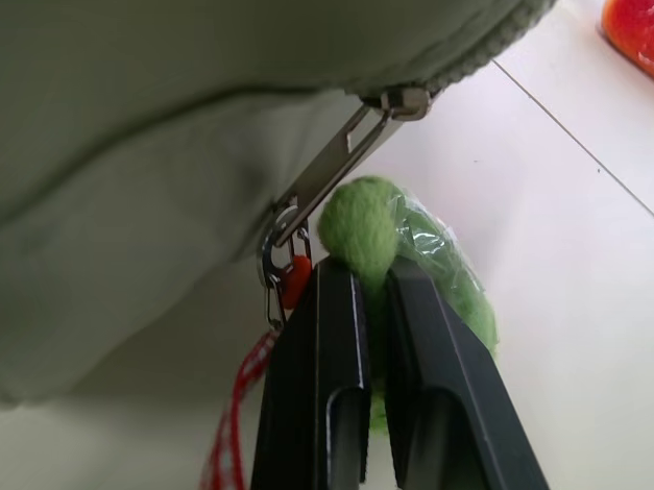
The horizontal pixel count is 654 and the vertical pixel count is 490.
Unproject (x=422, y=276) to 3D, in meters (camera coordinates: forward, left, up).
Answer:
(0.078, -0.018, -0.006)

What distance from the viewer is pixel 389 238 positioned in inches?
3.26

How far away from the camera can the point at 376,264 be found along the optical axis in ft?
0.260

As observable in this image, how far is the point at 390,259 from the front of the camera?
82 millimetres

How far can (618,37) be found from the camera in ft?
0.974

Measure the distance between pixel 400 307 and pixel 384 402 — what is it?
20mm

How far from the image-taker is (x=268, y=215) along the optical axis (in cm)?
10.0

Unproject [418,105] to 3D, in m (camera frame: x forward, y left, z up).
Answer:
(0.082, -0.018, 0.028)

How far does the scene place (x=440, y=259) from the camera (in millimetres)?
94

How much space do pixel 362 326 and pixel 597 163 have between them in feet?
0.716

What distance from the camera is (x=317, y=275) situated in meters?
0.077

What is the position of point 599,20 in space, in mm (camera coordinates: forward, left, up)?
(310, -205, 169)

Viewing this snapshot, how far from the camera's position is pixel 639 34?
292mm

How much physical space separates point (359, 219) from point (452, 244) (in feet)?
0.095

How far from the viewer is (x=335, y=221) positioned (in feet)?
0.266

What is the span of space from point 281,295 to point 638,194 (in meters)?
0.217
